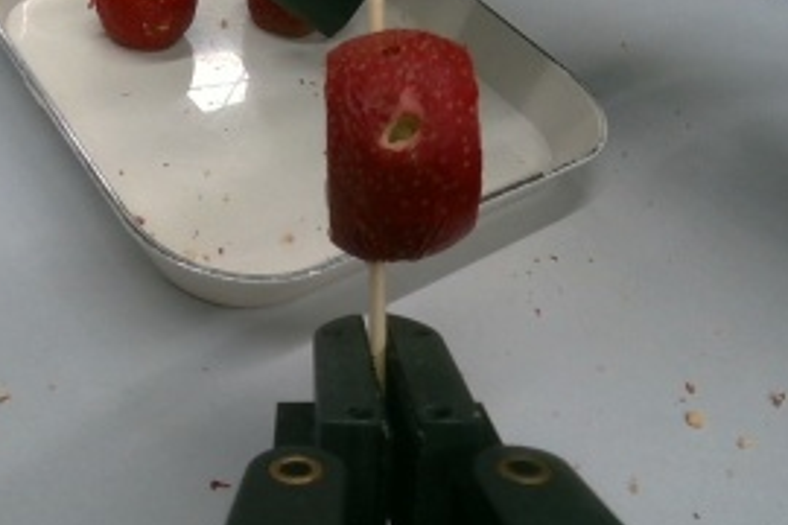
Operator: What's the actual width across the red fruit slice at x=404, y=164, in m? Roughly is fine. Just the number.
Robot: 0.02
Operator: wondering how long the red fruit slice at x=404, y=164 is
(Unit: m) Roughly is fine. Just the number.
Robot: 0.03
Operator: Any idea how far the white tray at x=188, y=121 is from the red fruit slice at x=404, y=164, in m? Roughly is fine. Just the number.
Robot: 0.11
Operator: Compute the depth of the white tray in camera coordinates. (Unit: m) Roughly is fine. Just the number.
Robot: 0.17
